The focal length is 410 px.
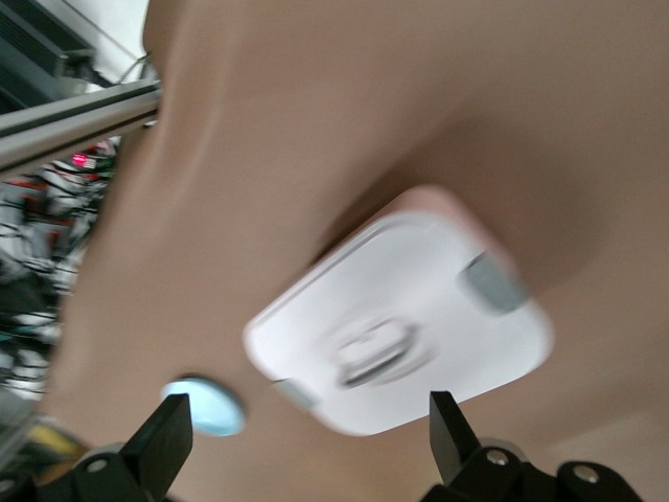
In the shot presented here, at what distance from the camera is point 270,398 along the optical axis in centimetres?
83.8

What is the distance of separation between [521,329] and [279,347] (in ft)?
0.928

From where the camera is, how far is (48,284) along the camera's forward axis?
865 mm

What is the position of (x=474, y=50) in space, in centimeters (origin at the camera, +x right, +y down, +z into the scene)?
(14.4, -21.2, 42.2)

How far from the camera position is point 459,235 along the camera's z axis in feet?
1.234

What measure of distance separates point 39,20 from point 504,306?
65.4cm

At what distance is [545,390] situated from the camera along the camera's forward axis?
25.06 inches

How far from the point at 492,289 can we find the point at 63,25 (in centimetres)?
62.8

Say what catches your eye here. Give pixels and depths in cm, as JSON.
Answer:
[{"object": "box", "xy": [418, 304], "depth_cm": 42.0}]

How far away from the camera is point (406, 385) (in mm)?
488

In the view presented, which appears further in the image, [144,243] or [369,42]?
[144,243]

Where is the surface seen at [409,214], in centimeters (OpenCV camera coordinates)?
(6.8, -3.5, 38.0)

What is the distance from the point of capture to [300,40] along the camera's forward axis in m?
0.462

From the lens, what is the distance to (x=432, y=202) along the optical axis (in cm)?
46.3

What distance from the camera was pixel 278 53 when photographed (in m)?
0.476

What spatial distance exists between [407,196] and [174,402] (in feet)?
1.285

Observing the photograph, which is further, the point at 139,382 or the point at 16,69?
the point at 139,382

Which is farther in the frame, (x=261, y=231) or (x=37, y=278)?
(x=37, y=278)
